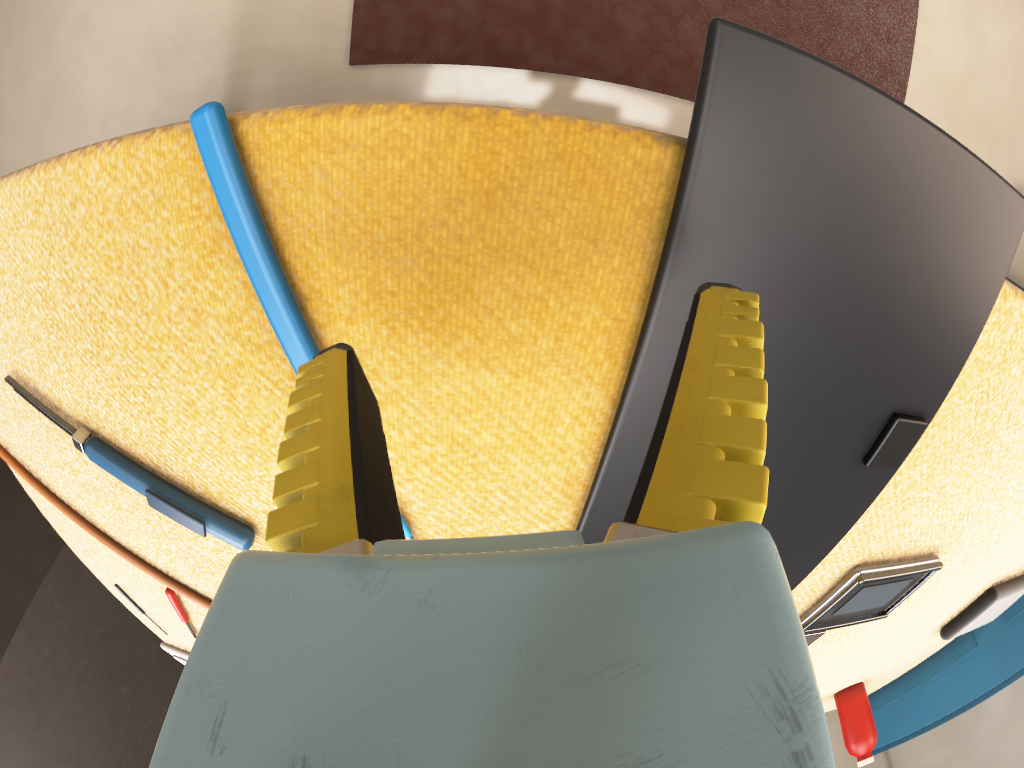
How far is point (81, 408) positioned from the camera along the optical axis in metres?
0.25

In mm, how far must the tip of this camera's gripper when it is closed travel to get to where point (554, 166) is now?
71

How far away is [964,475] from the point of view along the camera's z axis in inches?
9.30

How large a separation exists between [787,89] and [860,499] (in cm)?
26.6

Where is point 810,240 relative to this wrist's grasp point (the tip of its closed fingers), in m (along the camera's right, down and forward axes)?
(0.118, -0.048, 0.008)

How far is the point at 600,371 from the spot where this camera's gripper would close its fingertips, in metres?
0.07

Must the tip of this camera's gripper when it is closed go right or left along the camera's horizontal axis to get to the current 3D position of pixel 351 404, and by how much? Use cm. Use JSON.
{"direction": "left", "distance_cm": 4.5}

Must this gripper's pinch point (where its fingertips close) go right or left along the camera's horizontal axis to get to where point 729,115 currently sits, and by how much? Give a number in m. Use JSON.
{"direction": "right", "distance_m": 0.073}

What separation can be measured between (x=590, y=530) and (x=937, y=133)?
0.929 feet

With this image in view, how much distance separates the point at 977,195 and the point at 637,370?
8.02 inches

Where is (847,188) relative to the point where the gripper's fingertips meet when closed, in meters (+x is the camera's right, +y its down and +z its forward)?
(0.132, -0.068, -0.007)

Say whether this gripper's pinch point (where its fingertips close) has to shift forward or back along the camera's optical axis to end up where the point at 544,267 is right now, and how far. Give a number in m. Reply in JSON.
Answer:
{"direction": "forward", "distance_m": 0.035}

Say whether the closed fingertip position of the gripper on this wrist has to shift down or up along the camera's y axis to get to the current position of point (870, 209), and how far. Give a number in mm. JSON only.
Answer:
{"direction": "up", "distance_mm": 62}

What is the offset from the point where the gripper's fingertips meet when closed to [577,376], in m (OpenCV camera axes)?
(0.027, 0.007, 0.064)

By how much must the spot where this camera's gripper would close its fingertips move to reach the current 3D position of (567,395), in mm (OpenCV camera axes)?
(23, 16, 71)

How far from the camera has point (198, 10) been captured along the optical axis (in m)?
0.57

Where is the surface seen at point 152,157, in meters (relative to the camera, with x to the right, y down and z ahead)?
(-0.170, -0.107, 0.145)

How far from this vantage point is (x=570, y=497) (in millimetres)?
254

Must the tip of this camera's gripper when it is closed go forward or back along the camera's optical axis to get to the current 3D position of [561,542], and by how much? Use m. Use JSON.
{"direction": "back", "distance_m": 0.084}

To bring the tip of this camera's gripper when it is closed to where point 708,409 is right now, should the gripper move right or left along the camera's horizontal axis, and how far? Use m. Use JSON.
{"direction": "right", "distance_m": 0.034}
